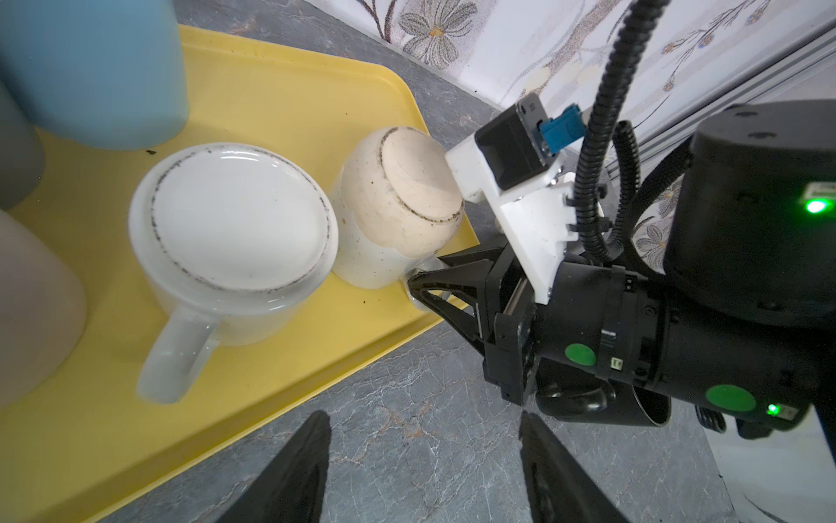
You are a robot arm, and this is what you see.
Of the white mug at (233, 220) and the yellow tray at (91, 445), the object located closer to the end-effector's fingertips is the white mug.
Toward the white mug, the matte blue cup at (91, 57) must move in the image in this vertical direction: down.
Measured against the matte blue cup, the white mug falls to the right in the image.
